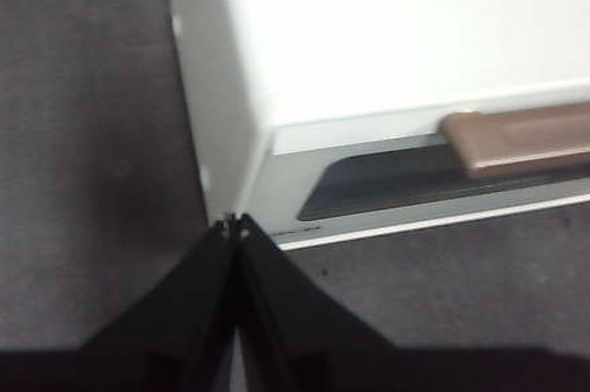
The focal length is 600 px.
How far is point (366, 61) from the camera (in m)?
0.245
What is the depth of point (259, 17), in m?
0.252
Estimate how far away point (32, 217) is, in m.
0.407
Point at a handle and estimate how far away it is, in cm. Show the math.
Pixel: (521, 142)
Edge pixels: (544, 107), (550, 169)
Span in the image = sqrt((550 - 544)**2 + (169 - 107)**2) = 62 px
Actual span ~ 2.6 cm
Distance from the camera = focal length * actual span / span in the image = 600 * 2.6 / 62 = 25.2 cm
